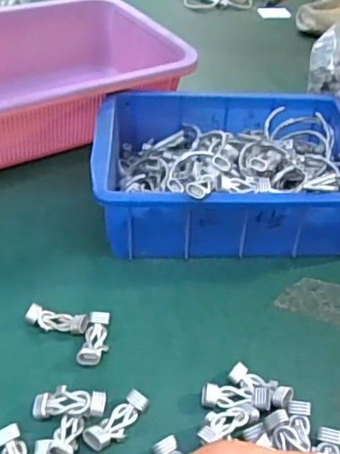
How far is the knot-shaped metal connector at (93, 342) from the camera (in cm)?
39.2
